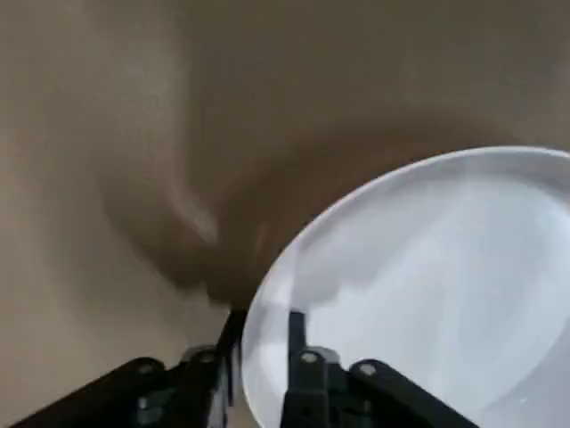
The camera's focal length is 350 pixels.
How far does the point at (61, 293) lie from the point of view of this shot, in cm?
About 14.3 cm.
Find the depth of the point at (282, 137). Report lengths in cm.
That's 12.2 cm.
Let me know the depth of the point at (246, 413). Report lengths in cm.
Its depth is about 18.1 cm.
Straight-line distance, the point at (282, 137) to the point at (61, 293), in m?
It comes to 0.112 m.
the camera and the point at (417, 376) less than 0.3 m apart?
Yes
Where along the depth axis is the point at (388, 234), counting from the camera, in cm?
12.9 cm from the camera.
